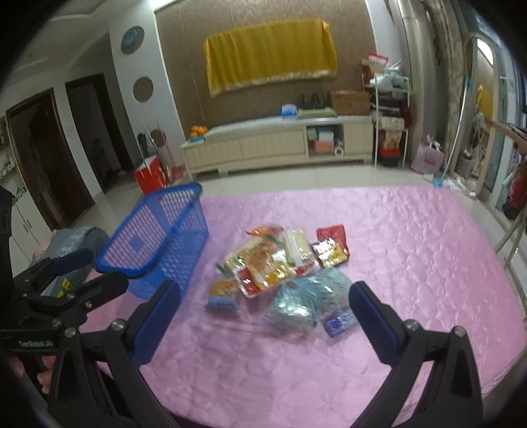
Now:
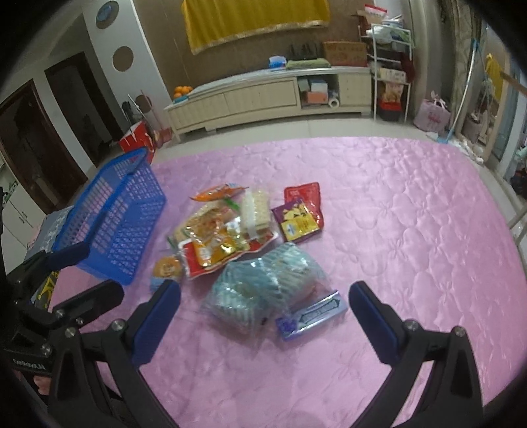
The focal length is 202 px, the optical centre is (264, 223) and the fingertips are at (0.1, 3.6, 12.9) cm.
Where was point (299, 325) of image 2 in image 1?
[343, 323]
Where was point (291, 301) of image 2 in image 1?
[339, 305]
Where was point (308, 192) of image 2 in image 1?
[335, 232]
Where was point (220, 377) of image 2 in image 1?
[280, 374]
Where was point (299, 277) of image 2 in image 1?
[342, 289]
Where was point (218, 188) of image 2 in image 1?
[267, 226]
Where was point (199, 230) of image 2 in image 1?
[250, 259]
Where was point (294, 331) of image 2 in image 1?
[340, 328]
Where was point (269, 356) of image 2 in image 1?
[320, 351]
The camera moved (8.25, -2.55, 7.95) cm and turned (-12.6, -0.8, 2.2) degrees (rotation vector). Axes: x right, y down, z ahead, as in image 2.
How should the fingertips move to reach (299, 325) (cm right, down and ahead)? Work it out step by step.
Same point in image 1: (343, 323)
Lens distortion: too large to triangulate
Depth by eye ≈ 19.0 cm
Right of the camera ≈ 3.6 cm
Down from the camera ≈ 10.7 cm
Offset = (right, down, depth) − fingertips = (3.6, 10.7, 19.0) − (0.1, 3.6, 12.9) = (3.5, 7.1, 6.1) cm
If I closed now, would that point be between the fingertips? no
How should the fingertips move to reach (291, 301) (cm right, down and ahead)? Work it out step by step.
Same point in image 1: (339, 305)
Lens distortion: too large to triangulate
Depth by eye ≈ 19.3 cm
Right of the camera ≈ 2.7 cm
Down from the camera ≈ 7.9 cm
Offset = (right, down, depth) − fingertips = (2.7, 7.9, 19.3) − (0.1, 3.6, 12.9) = (2.6, 4.3, 6.4) cm
If I closed now, would that point be between the fingertips? no
